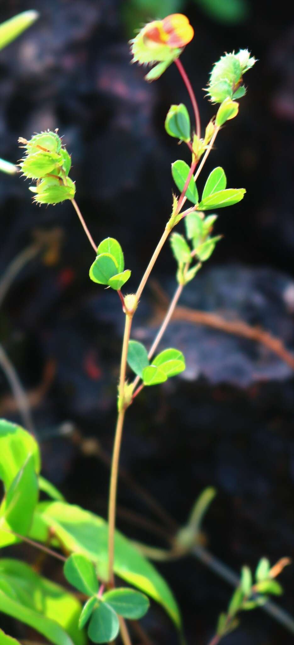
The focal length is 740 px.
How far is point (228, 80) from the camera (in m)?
0.159
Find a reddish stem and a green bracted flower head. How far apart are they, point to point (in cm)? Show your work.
Reddish stem: at (190, 95), depth ≈ 16.7 cm
Green bracted flower head: at (229, 76), depth ≈ 15.9 cm
Offset in the image plane ≈ 0.8 cm
Depth offset = 16.7 - 15.9 = 0.8 cm
Straight-line distance = √(offset in the image plane² + depth offset²) = √(0.8² + 0.8²) = 1.1 cm
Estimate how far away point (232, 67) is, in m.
0.158
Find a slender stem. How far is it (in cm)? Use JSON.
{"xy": [116, 453], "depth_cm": 18.4}
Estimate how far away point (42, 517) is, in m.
0.212
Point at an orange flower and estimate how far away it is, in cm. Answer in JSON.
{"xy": [170, 31], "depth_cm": 15.1}
